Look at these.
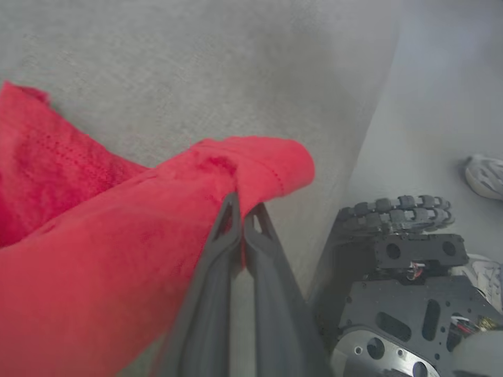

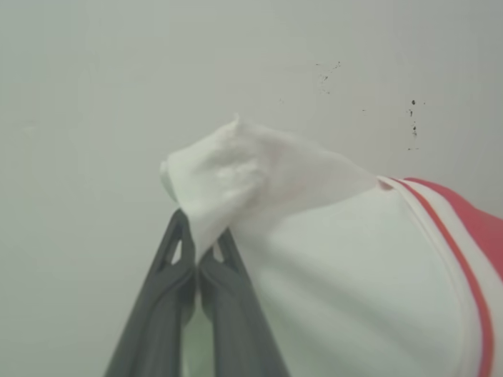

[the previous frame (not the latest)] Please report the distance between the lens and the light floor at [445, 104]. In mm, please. 568
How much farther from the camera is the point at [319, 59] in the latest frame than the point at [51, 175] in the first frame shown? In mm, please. 222
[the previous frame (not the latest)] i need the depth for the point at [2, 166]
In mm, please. 154
